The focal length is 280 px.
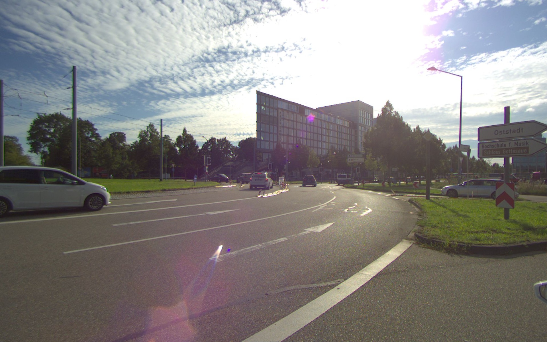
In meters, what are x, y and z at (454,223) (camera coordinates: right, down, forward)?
(4.60, 1.24, 7.20)

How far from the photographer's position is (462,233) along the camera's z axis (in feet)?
20.5

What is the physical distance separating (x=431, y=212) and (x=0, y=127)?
107 feet

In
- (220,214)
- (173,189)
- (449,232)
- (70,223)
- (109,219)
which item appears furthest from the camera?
(173,189)

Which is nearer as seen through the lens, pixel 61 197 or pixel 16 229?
pixel 16 229

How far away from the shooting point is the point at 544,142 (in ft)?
25.2

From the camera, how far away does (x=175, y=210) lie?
9817 mm

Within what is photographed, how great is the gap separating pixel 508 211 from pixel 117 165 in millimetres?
88032

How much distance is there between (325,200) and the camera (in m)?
14.6

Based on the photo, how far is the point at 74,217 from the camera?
314 inches

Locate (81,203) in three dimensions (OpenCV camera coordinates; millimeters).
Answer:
(-6563, 977, 9458)

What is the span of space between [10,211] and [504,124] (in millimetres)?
15369

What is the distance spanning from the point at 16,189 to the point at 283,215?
26.3 feet

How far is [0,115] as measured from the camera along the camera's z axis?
23.9 m

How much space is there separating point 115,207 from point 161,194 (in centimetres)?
548

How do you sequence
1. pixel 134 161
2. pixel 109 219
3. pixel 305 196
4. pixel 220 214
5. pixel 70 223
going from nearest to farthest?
pixel 70 223, pixel 109 219, pixel 220 214, pixel 305 196, pixel 134 161

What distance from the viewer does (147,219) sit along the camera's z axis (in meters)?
7.89

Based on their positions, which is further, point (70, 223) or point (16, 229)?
point (70, 223)

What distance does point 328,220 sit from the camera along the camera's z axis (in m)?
8.64

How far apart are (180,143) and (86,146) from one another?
97.9 feet

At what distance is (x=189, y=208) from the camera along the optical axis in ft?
33.8

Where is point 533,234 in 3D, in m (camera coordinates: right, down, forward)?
(5.92, 1.34, 6.43)

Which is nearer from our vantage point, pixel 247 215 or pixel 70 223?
pixel 70 223
